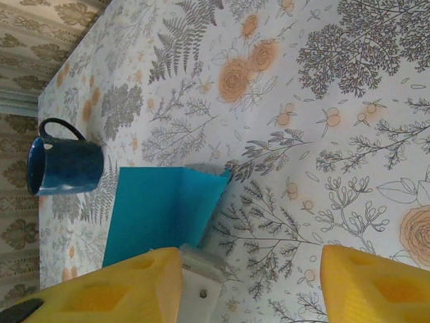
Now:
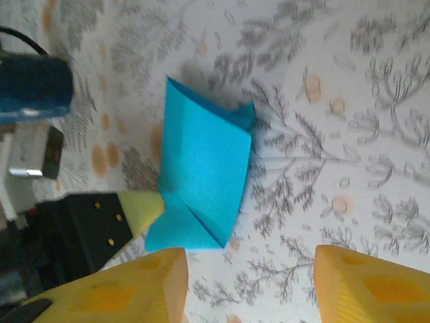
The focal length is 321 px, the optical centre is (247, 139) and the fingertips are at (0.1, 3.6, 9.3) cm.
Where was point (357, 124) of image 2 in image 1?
[320, 218]
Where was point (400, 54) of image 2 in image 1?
[345, 176]
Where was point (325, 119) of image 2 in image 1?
[300, 213]
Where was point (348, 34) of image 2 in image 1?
[314, 159]
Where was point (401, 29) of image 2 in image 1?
[345, 161]
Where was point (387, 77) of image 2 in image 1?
[337, 189]
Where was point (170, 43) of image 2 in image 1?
[192, 146]
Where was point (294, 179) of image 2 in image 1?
[279, 255]
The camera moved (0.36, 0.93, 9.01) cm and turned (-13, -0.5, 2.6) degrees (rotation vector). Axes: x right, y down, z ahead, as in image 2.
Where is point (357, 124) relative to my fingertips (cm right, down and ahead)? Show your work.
Match in image 1: (320, 218)
Lens distortion: small
With the camera's turn undone = (320, 218) rotated by (13, 0.5, -2.6) degrees = (323, 140)
Disparity in x = 323 − 357 = -34 px
Pixels from centre = 323 − 247 = 76 px
Depth = (focal length × move right − pixels from centre × move ahead) ÷ disparity = (321 × 0.36 − 76 × 9.01) ÷ (-34) = (115.56 − 684.76) ÷ (-34) = -569.2 ÷ (-34) = 16.7 cm
Right of the camera = (x − centre x) × depth ÷ focal length = (357 − 247) × 16.7 ÷ 321 = 5.7 cm
Down from the camera = (y − centre y) × depth ÷ focal length = (124 − 139) × 16.7 ÷ 321 = -0.8 cm
Offset = (right, down, depth) − fingertips = (5.7, -0.8, 16.7) − (0.1, 3.6, 9.3) = (5.6, -4.4, 7.4) cm
Would closing now pinch that exact spot? no
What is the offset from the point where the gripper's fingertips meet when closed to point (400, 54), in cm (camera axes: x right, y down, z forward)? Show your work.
Match in image 1: (345, 176)
Lens distortion: small
With the camera's turn undone = (345, 176) rotated by (13, 0.5, -2.6) degrees = (348, 98)
Disparity in x = 348 − 400 = -52 px
Pixels from centre = 348 − 247 = 101 px
Depth = (focal length × move right − pixels from centre × move ahead) ÷ disparity = (321 × 0.36 − 101 × 9.01) ÷ (-52) = (115.56 − 910.01) ÷ (-52) = -794.45 ÷ (-52) = 15.3 cm
Right of the camera = (x − centre x) × depth ÷ focal length = (400 − 247) × 15.3 ÷ 321 = 7.3 cm
Down from the camera = (y − centre y) × depth ÷ focal length = (54 − 139) × 15.3 ÷ 321 = -4.1 cm
Offset = (right, down, depth) − fingertips = (7.3, -4.1, 15.3) − (0.1, 3.6, 9.3) = (7.2, -7.7, 6.0) cm
Would closing now pinch that exact spot? no
